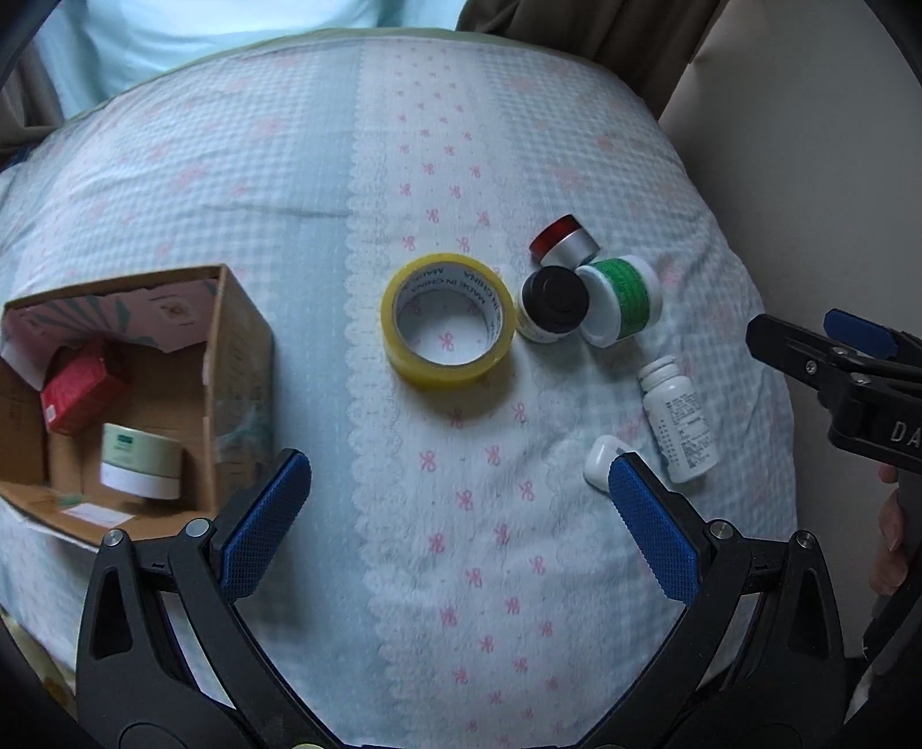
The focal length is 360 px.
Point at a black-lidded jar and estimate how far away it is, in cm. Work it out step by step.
Pixel: (552, 304)
Edges: (552, 266), (553, 341)
Size in pixels = √((553 − 552)² + (341 − 266)²) = 75 px
Actual size ≈ 5.7 cm
Distance = focal length × actual size ÷ size in pixels = 360 × 5.7 ÷ 75 = 27.4 cm
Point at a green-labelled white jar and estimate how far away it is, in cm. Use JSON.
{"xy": [620, 300], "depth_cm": 24.2}
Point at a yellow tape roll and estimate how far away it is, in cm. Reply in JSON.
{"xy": [448, 318], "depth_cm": 28.3}
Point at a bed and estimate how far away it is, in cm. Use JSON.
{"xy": [288, 173], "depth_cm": 29.7}
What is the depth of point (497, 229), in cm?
31.7
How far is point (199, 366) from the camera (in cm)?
22.8
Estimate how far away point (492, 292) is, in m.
0.258
